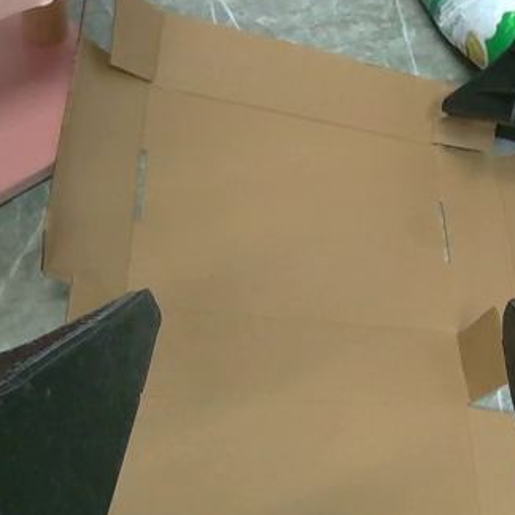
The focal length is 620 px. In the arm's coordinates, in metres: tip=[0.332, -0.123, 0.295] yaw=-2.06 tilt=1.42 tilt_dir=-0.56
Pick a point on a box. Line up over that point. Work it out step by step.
Box: at (329, 239)
Where the gripper would land: (154, 477)
Offset right in the picture ~ 0.105 m
Offset up in the picture ~ 0.186 m
Picture right, in the arm's axes = (cos(yaw), sin(yaw)) = (cos(-2.06), sin(-2.06)) = (-0.470, -0.883)
Picture up, in the arm's axes = (-sin(yaw), cos(yaw)) = (0.883, -0.470)
Move = offset right * picture right + offset up * picture up = 0.105 * (-0.470, -0.883) + 0.186 * (0.883, -0.470) = (0.115, -0.180) m
Goal = tip + move = (0.332, -0.123) + (0.115, -0.180) = (0.447, -0.303) m
Distance to move = sqrt(0.115**2 + (-0.180)**2) = 0.214 m
Lined up before the move (within 0.02 m)? 0.214 >= 0.02, so no
